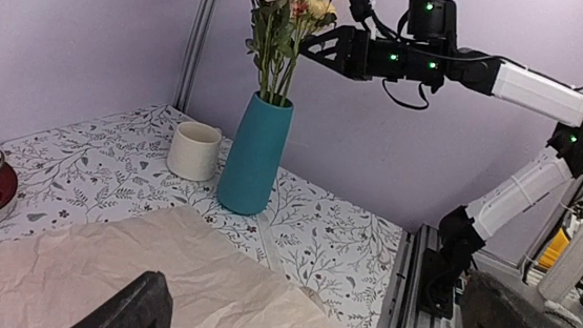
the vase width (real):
9 centimeters
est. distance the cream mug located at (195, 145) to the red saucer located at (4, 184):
35 centimeters
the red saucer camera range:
39 centimeters
